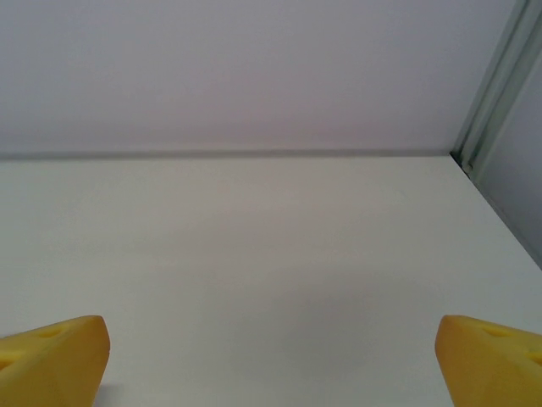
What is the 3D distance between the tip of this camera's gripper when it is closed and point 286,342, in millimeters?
193

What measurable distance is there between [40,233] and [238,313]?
24.2 cm

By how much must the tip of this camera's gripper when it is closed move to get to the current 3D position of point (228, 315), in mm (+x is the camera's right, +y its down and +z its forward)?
(-39, 62, 194)

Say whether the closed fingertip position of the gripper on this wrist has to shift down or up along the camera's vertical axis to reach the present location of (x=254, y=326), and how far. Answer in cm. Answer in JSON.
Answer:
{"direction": "down", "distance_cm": 6.9}

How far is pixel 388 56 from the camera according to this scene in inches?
16.91

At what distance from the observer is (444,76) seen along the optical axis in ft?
1.477

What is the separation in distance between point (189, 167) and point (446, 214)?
331 mm

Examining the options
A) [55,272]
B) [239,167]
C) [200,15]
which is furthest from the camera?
[239,167]

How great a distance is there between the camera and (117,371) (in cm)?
25.0

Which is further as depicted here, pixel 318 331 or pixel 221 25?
pixel 221 25

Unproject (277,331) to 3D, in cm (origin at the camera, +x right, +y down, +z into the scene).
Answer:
(0.4, 10.7, 27.7)

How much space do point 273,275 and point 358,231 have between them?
11.2cm

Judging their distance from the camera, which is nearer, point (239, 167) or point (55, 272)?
point (55, 272)

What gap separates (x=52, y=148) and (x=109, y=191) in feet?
0.558

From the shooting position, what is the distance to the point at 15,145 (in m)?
0.501

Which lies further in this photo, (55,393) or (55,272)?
(55,272)

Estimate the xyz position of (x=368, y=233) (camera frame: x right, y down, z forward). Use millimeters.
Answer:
(106, 33, 363)

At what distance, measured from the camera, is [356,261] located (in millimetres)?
333

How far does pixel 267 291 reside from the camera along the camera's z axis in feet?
1.006

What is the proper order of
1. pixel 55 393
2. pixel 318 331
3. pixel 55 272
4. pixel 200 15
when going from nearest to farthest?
pixel 55 393 < pixel 318 331 < pixel 55 272 < pixel 200 15

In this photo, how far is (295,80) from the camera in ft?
1.477

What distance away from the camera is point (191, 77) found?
443mm

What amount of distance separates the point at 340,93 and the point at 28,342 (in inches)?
18.07

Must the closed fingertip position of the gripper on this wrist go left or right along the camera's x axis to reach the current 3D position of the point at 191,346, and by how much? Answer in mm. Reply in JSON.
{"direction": "left", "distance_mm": 66}

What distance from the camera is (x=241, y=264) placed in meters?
0.329

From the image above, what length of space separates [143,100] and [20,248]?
0.790 feet

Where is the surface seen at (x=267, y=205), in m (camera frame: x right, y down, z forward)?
(-0.006, 0.003, 0.396)
